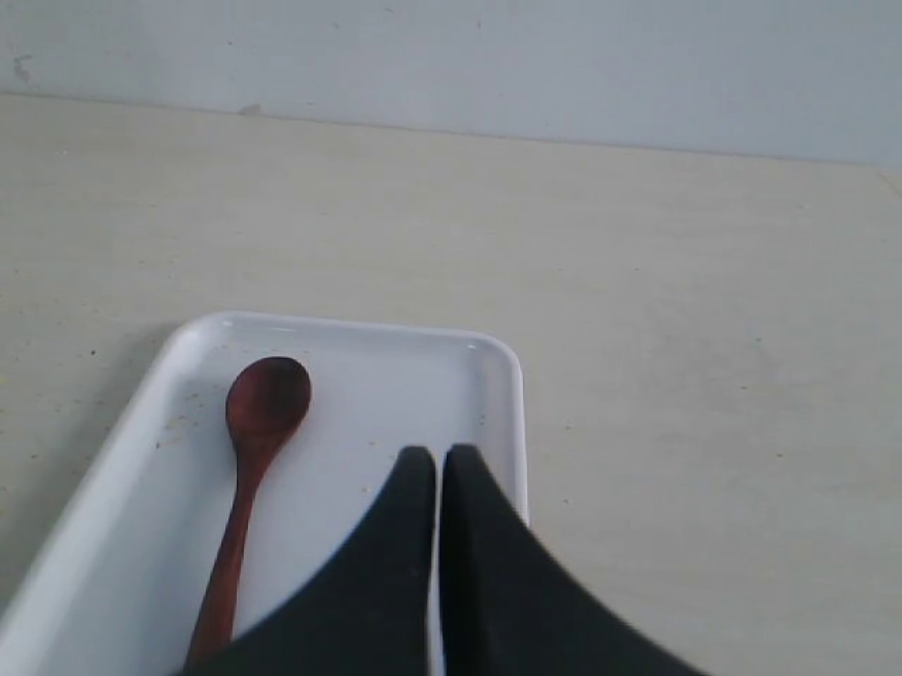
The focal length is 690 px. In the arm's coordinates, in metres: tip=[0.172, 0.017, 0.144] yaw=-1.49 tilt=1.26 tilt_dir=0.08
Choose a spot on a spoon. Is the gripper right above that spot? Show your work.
Spoon: at (247, 465)
Spot straight below the gripper: below the picture
Gap right in the picture ≈ -0.089 m
Gap up in the picture ≈ 0.139 m
Picture right, in the arm's axes = (cos(yaw), sin(yaw)) = (cos(-1.49), sin(-1.49)) = (0.081, -0.997)
Picture up, in the arm's axes = (-sin(yaw), cos(yaw)) = (0.997, 0.081)
Move = gap right * picture right + gap up * picture up = -0.089 * (0.081, -0.997) + 0.139 * (0.997, 0.081) = (0.131, 0.100) m
Target = tip + move = (0.172, 0.017) + (0.131, 0.100) = (0.303, 0.117) m
Distance to move = sqrt(0.131^2 + 0.100^2) = 0.165 m
Lined up (within 0.02 m)? 0.165 >= 0.02, so no
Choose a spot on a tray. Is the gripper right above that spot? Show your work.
Tray: at (367, 410)
Spot straight below the gripper: below the picture
Gap right in the picture ≈ -0.038 m
Gap up in the picture ≈ 0.189 m
Picture right, in the arm's axes = (cos(yaw), sin(yaw)) = (cos(-1.49), sin(-1.49)) = (0.081, -0.997)
Picture up, in the arm's axes = (-sin(yaw), cos(yaw)) = (0.997, 0.081)
Move = gap right * picture right + gap up * picture up = -0.038 * (0.081, -0.997) + 0.189 * (0.997, 0.081) = (0.185, 0.053) m
Target = tip + move = (0.172, 0.017) + (0.185, 0.053) = (0.357, 0.070) m
Distance to move = sqrt(0.185^2 + 0.053^2) = 0.192 m
Lined up (within 0.02 m)? 0.192 >= 0.02, so no
